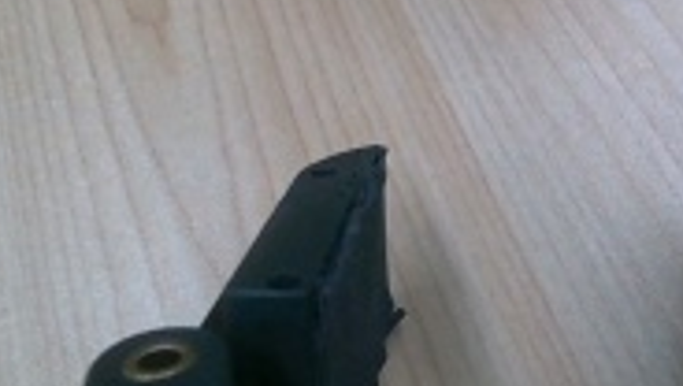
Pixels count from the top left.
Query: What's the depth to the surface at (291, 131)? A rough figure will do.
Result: 0.13 metres.
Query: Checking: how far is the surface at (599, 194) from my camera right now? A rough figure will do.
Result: 0.11 metres.
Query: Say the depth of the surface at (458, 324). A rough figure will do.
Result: 0.11 metres.
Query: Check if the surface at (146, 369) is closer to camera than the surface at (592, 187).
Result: Yep.
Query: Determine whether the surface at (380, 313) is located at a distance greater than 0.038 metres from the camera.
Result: Yep.
